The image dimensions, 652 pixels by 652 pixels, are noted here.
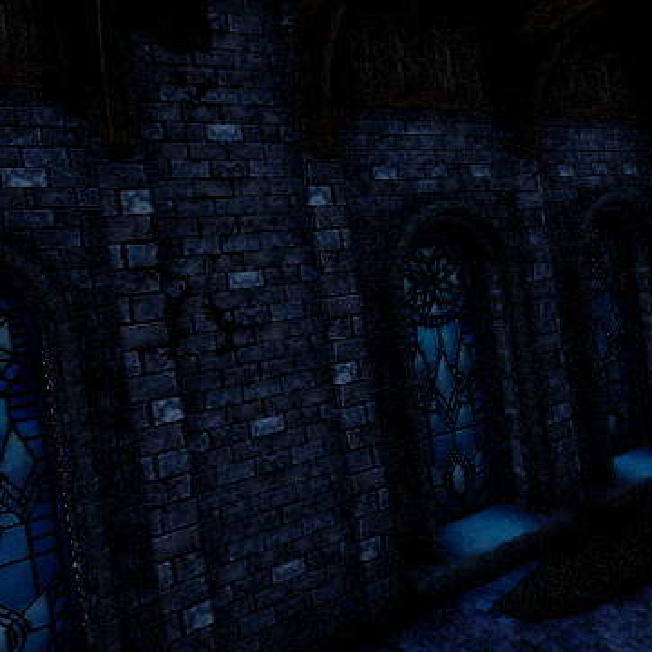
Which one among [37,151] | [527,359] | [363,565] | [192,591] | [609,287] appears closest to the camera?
[37,151]

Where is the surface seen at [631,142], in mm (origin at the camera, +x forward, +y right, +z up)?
(8438, 4795, 2898)

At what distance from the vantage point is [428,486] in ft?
21.3

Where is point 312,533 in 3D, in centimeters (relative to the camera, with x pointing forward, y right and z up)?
(625, -11, -216)

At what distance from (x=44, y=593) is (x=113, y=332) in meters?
2.41

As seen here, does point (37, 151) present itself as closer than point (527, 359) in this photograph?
Yes

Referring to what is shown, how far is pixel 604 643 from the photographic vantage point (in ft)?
18.2

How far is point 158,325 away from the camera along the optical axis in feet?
18.5

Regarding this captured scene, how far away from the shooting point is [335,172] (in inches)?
251

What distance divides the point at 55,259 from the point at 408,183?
3780 mm

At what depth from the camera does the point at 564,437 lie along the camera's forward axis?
761 cm

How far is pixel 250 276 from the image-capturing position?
6049 millimetres

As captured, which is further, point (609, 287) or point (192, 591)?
point (609, 287)

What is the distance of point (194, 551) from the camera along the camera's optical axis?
5718 millimetres

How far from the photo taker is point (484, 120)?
730 centimetres

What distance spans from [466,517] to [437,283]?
10.1 ft

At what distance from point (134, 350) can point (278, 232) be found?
1.82 m

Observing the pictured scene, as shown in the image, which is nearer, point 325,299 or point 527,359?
point 325,299

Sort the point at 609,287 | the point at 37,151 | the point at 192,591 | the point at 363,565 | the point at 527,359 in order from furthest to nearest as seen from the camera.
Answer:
1. the point at 609,287
2. the point at 527,359
3. the point at 363,565
4. the point at 192,591
5. the point at 37,151

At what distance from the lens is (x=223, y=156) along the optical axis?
597cm

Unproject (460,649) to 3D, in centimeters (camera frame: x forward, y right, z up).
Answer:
(597, 141, -332)

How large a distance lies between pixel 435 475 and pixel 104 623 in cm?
389

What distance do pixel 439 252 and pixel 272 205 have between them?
2424 mm
